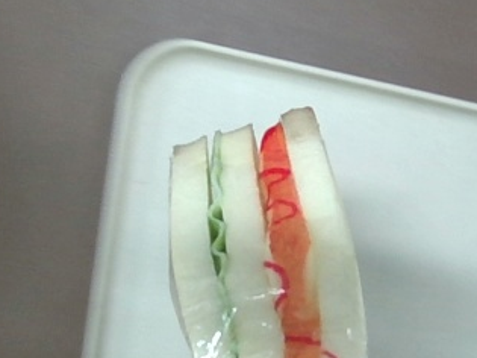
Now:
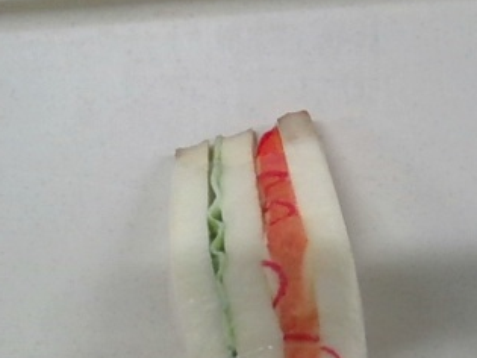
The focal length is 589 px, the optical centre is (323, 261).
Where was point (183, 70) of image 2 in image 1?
[438, 149]
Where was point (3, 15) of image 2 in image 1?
[344, 86]
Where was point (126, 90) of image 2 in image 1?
[400, 151]
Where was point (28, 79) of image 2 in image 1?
[345, 127]
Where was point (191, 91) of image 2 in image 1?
[438, 163]
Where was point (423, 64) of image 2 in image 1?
out of view
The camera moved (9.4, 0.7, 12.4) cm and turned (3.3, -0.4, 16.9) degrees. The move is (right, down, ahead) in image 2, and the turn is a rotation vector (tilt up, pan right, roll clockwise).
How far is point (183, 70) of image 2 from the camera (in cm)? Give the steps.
Same point in image 1: (438, 149)
Lens distortion: small
With the camera's turn undone = (438, 149) rotated by (-3.3, 0.4, -16.9) degrees = (409, 154)
Parallax in x = 409 - 183 = 226 px
Pixels from centre = 409 - 323 = 86 px
Depth = (focal length * move right - pixels from centre * move ahead) / parallax = (589 * 9.4 - 86 * 12.4) / 226 = (5536.6 - 1066.4) / 226 = 4470.2 / 226 = 19.8 cm
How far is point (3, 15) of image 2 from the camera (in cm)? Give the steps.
Same point in image 1: (344, 86)
Lens distortion: small
With the camera's turn undone = (344, 86) rotated by (-3.3, 0.4, -16.9) degrees = (302, 123)
Parallax in x = 302 - 3 = 299 px
Pixels from centre = 302 - 323 = -21 px
Depth = (focal length * move right - pixels from centre * move ahead) / parallax = (589 * 9.4 - (-21) * 12.4) / 299 = (5536.6 - (-260.4)) / 299 = 5797 / 299 = 19.4 cm
